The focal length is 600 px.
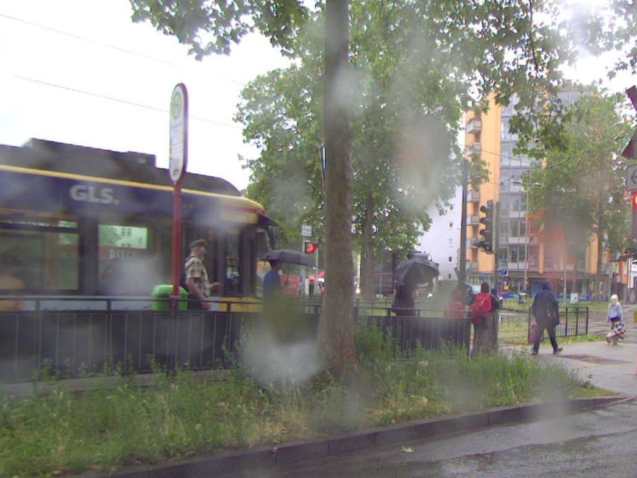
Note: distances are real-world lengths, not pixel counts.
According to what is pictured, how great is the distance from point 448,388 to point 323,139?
3335 mm

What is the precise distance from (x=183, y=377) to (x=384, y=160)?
2695cm

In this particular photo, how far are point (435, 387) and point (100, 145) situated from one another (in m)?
6.48

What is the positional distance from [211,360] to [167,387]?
986mm

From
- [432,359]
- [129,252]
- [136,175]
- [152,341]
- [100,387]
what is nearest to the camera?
[100,387]

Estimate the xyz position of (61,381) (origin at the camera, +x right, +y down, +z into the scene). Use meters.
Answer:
(-2.59, 1.42, 6.54)

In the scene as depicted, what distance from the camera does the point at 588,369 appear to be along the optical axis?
9704mm

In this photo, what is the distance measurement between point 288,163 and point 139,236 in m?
17.3

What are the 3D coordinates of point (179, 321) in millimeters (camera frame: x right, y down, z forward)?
(-1677, 991, 7724)

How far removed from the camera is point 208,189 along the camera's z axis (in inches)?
435

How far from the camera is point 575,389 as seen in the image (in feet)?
24.6

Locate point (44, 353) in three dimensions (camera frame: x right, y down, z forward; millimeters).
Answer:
(-2867, 1193, 6847)

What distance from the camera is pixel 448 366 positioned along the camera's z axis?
25.4 ft

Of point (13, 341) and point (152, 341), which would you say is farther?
point (152, 341)

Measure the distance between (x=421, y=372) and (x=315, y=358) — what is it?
197cm

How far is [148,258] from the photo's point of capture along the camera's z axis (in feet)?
39.0

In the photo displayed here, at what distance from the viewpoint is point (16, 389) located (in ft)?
22.3

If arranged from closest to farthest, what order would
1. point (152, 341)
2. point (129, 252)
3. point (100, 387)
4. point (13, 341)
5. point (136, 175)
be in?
point (100, 387), point (13, 341), point (152, 341), point (136, 175), point (129, 252)

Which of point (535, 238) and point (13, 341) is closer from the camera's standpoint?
point (13, 341)

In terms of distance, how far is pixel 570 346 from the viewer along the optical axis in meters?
13.8

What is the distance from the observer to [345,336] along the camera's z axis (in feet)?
23.0

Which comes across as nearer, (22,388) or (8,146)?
(22,388)

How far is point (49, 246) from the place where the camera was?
30.7 feet
